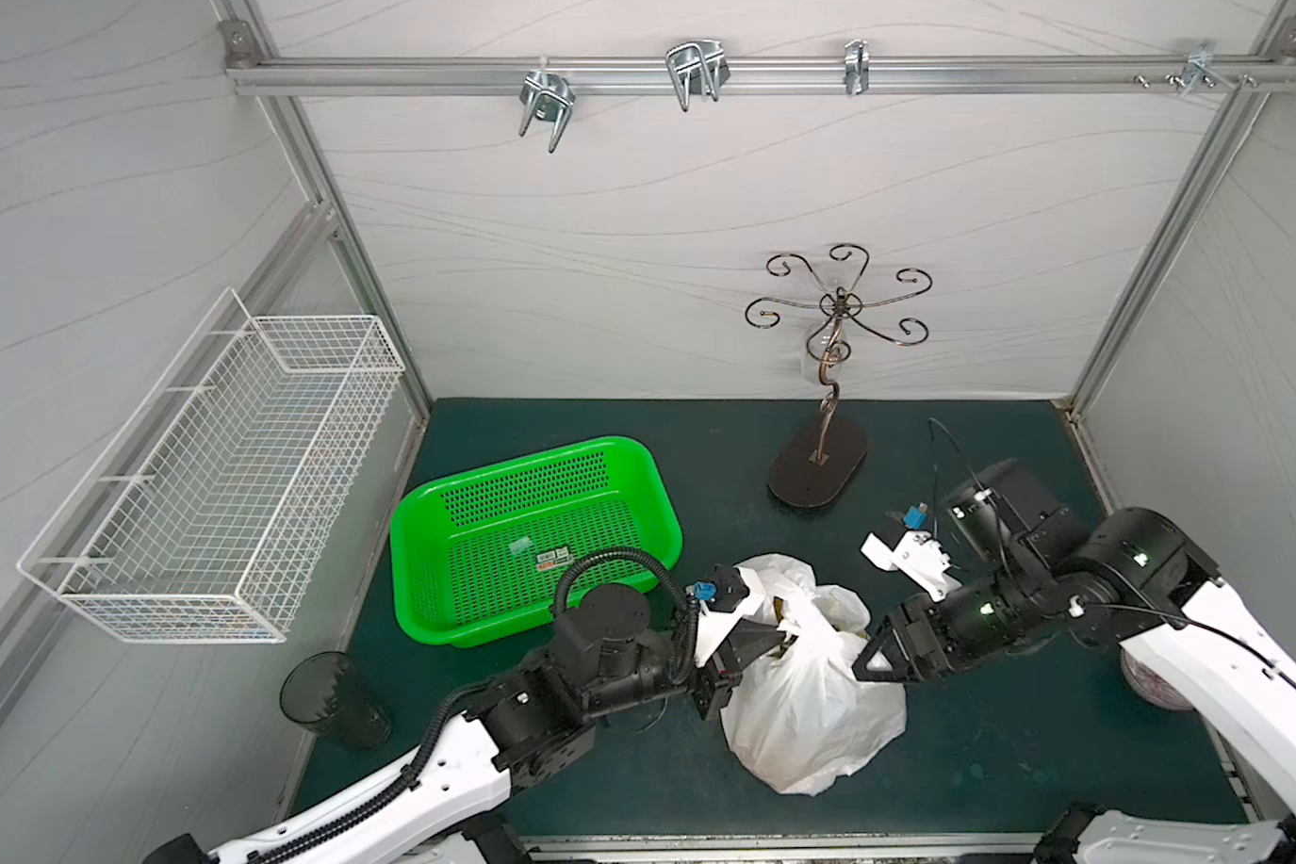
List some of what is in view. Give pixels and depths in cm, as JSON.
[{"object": "bronze scroll hanger stand", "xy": [820, 460], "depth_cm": 113.1}]
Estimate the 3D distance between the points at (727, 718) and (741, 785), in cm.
9.9
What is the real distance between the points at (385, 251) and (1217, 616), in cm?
109.2
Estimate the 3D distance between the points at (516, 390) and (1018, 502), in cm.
96.0
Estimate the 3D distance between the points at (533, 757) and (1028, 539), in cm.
40.2
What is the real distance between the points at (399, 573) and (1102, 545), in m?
0.83
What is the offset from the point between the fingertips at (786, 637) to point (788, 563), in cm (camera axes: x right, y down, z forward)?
0.7, -6.5, 5.4
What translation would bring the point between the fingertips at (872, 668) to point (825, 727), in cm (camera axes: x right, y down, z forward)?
-3.8, 7.0, 4.1
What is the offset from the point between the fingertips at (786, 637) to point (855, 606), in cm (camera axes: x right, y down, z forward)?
7.7, -2.0, 5.1
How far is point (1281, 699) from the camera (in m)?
0.41
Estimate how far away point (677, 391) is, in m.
1.25
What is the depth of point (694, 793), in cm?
82.3
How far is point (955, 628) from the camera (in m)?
0.56
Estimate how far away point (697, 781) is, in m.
0.83
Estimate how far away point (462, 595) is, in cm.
99.1
